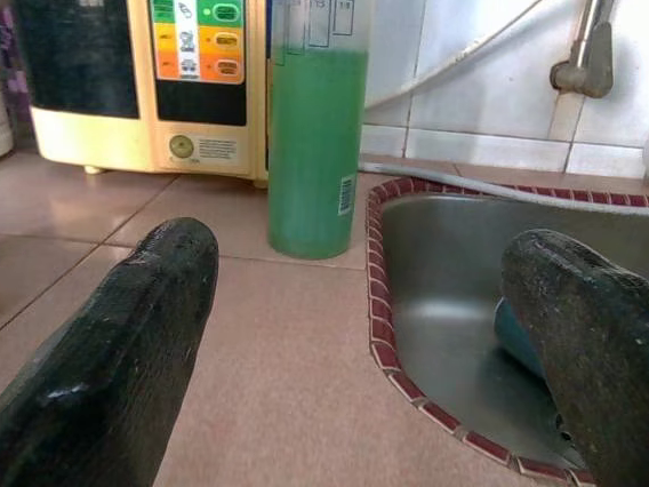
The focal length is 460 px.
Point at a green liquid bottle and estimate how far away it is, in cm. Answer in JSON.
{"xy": [321, 12], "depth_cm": 25.0}
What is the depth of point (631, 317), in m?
0.067
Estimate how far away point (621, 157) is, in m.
0.530
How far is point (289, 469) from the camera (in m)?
0.167
